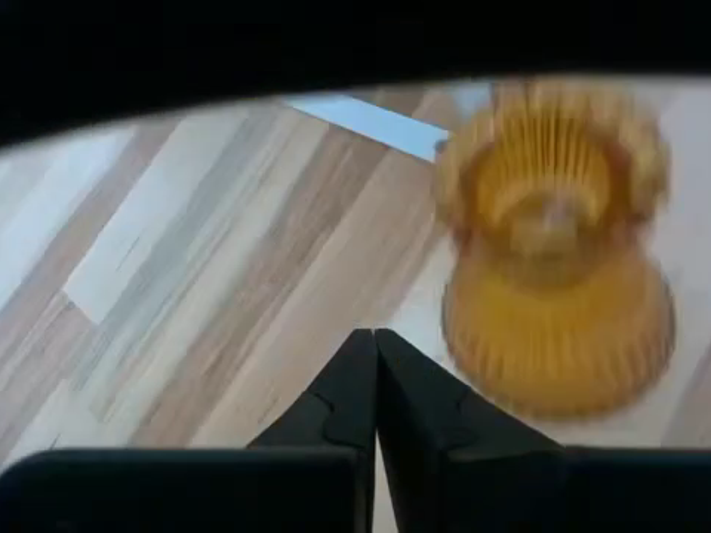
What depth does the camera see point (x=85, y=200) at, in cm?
28.8 cm from the camera.
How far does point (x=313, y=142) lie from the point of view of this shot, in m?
0.251 m.
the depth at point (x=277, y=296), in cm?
Depth: 22.2 cm.
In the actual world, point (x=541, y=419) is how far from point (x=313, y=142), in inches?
Roughly 6.7 in.
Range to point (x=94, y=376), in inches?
Point (x=94, y=376) sits about 9.3 in away.
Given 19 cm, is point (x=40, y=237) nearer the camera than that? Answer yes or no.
No.
